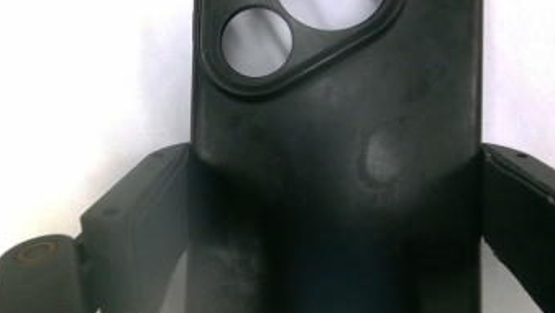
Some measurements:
(1) For this image, determine the depth of pixel (x=524, y=243).
Solution: 0.068 meters
(2) What is the direct line distance between the black phone case at (x=334, y=148) and pixel (x=518, y=267)?
Solution: 0.044 meters
